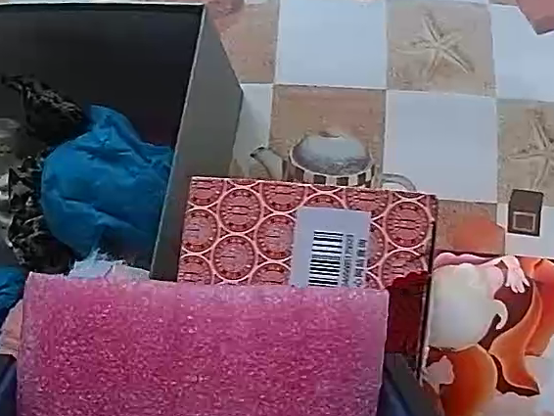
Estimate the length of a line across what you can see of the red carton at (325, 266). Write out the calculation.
Physical size ≈ 7.4 cm
Opposite edges: (181, 249), (426, 278)
Apparent size = sqrt((426 - 181)^2 + (278 - 249)^2) = 247 px
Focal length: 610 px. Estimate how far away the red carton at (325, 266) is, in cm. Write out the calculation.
Distance from the camera = focal length * physical size / apparent size = 610 * 7.4 / 247 = 18.3 cm
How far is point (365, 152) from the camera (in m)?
0.324
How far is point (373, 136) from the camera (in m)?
0.324
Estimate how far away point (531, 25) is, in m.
0.311
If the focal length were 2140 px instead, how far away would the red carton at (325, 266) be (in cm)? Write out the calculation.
Distance from the camera = focal length * physical size / apparent size = 2140 * 7.4 / 247 = 64.1 cm
